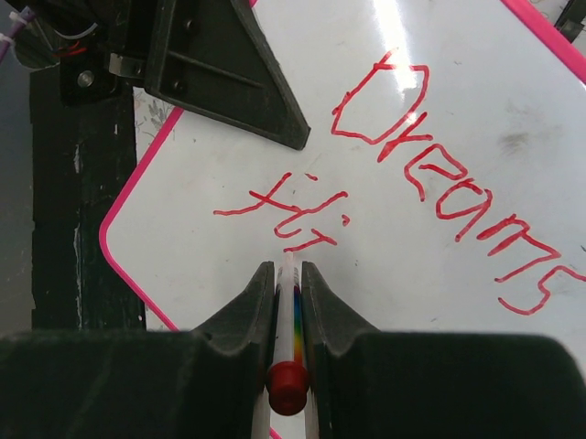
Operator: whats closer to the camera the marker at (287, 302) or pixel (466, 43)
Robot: marker at (287, 302)
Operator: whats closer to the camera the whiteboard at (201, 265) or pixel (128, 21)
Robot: pixel (128, 21)
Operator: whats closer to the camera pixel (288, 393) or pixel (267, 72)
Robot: pixel (288, 393)
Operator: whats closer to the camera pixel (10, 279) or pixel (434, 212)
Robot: pixel (434, 212)
